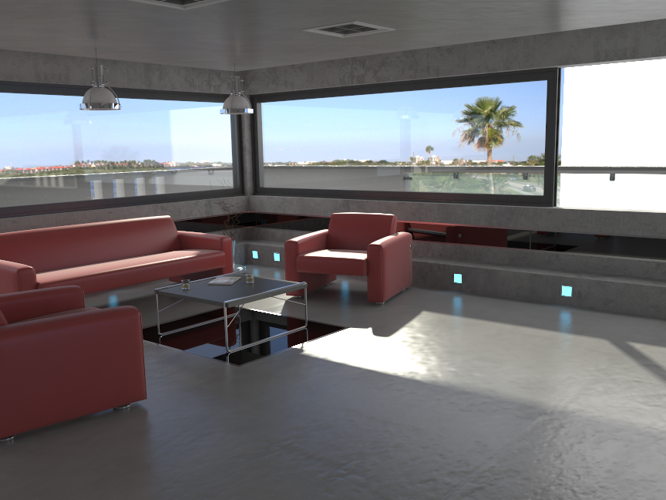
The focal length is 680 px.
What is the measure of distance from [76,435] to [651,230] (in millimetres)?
5643

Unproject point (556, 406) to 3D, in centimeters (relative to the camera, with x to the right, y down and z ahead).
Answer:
(144, 101, 439)

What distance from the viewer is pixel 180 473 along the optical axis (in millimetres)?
3573

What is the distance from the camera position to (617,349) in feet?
18.3

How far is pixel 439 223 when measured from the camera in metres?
8.38

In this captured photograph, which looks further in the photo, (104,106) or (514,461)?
(104,106)

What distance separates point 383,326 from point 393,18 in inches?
108

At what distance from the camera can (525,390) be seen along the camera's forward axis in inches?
185

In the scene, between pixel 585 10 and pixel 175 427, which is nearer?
pixel 175 427

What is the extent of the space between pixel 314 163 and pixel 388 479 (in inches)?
266

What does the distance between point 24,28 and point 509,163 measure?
5.18 m

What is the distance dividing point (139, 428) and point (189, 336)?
210 cm

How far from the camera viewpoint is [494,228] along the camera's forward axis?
26.0ft

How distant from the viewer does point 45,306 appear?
5.02 m

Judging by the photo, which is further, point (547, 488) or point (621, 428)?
point (621, 428)

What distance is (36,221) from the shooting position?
7.86 metres

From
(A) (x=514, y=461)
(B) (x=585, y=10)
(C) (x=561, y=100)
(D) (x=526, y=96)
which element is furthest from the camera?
(C) (x=561, y=100)

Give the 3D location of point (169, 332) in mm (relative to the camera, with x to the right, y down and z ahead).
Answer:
(-1522, 767, 6358)

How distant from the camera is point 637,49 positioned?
6.74 m

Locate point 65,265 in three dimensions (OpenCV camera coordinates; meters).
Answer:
(-2.83, 0.17, 7.20)

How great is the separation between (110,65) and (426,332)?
5.20 meters

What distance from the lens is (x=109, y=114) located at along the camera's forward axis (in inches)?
341

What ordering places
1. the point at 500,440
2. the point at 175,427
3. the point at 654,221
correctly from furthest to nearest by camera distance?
1. the point at 654,221
2. the point at 175,427
3. the point at 500,440
